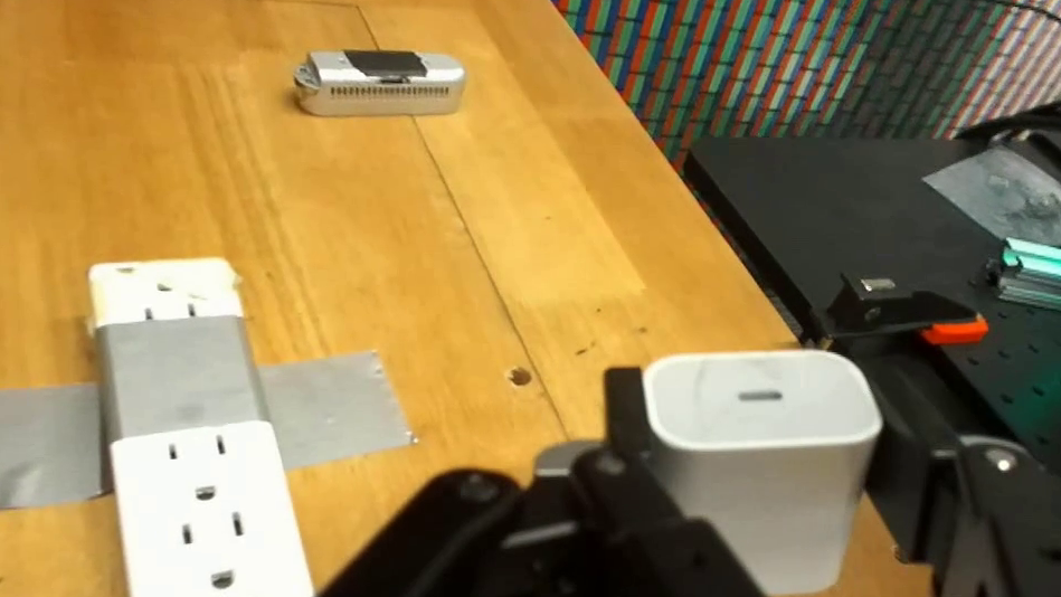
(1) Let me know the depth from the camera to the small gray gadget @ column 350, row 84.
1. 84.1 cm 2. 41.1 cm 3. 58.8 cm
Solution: 2
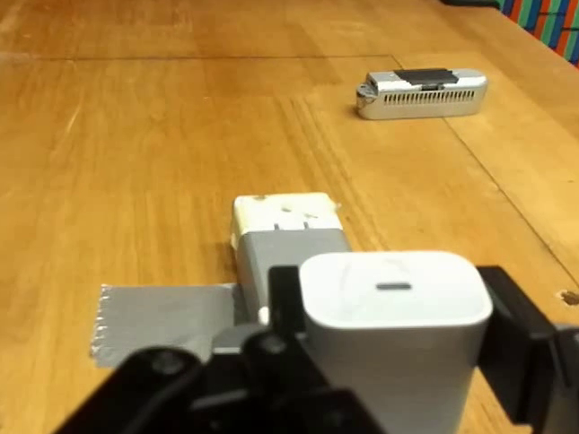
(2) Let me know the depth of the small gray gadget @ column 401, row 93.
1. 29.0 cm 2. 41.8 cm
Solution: 2
